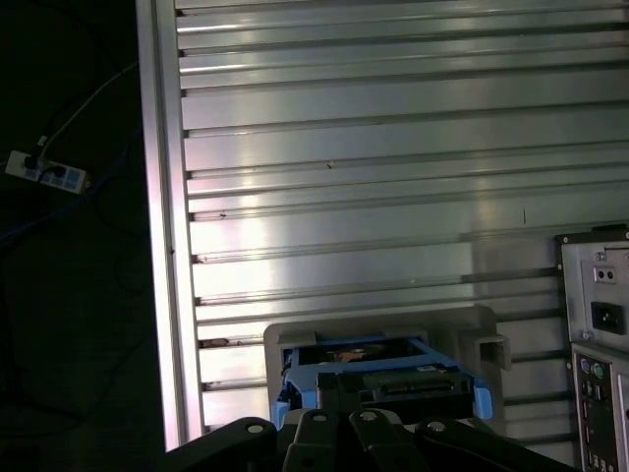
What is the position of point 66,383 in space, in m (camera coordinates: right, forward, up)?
(-0.745, 1.164, -0.427)

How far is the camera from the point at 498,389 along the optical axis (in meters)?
0.364

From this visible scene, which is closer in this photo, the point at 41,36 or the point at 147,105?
the point at 147,105

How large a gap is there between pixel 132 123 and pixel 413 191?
1102 mm

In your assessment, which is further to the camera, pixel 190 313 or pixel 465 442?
pixel 190 313

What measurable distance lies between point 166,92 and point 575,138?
1.310ft

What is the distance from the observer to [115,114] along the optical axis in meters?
1.198

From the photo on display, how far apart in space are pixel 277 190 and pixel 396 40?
0.614 feet

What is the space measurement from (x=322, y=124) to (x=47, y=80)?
4.044 ft

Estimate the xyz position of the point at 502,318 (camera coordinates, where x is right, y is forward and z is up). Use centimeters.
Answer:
(18.1, 37.0, -7.3)

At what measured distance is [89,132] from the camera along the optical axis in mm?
1192

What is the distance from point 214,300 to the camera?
14.50 inches

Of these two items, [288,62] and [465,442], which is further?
[288,62]

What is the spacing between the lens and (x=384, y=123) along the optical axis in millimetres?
375

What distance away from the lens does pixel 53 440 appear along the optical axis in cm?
115.9

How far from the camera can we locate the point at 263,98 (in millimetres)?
373

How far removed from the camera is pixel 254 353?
36.5cm

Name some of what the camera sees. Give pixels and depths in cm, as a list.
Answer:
- grey holder (393, 319): 36.5 cm
- disk (393, 378): 22.6 cm
